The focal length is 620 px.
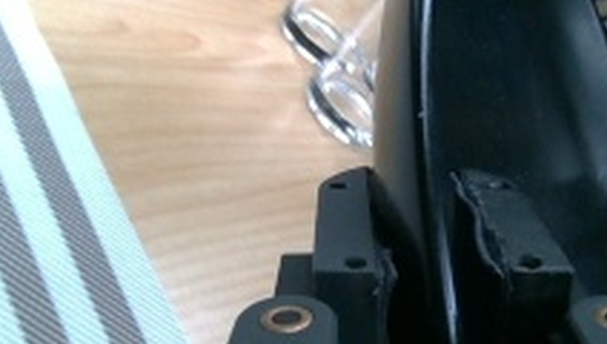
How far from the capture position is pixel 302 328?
0.070 m

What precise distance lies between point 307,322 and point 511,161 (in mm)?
132

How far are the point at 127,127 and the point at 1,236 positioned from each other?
3.05 inches

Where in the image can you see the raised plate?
(499, 30)

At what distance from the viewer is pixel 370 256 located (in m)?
0.080

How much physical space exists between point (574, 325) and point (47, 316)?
0.160 meters

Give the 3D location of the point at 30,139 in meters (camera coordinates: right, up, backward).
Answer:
(-0.094, 0.011, -0.225)

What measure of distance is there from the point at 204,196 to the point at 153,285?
0.174 feet

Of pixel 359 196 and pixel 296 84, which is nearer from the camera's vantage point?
pixel 359 196

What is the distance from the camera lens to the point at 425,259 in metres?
0.082

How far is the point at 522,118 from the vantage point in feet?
0.631

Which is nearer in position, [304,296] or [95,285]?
[304,296]

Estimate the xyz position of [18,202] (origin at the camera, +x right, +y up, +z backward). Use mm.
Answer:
(-90, -10, -206)

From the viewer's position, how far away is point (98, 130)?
248 millimetres

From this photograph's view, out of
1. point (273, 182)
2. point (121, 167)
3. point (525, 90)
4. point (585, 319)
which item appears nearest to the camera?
point (585, 319)

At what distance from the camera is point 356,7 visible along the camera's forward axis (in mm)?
364

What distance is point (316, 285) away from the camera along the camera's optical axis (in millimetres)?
78

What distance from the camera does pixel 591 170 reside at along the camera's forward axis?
0.727ft
